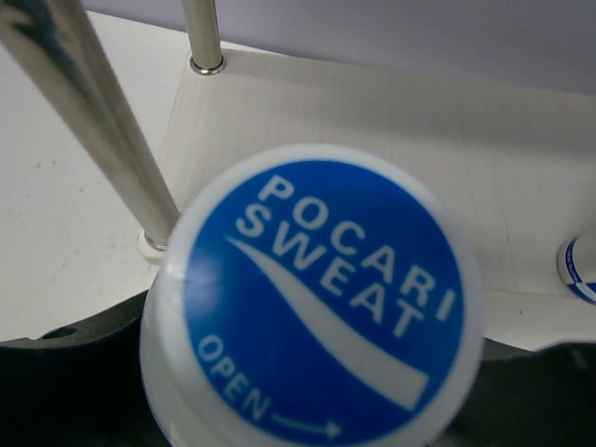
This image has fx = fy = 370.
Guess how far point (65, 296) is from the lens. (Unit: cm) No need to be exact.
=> Close to 29cm.
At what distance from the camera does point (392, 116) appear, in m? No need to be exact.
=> About 0.31m from the camera.
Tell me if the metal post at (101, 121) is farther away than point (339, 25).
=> No
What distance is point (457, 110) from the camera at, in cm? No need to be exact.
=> That's 32cm.
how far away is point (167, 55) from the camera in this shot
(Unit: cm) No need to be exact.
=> Point (167, 55) sits about 40cm away.
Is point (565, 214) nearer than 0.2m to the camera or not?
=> No
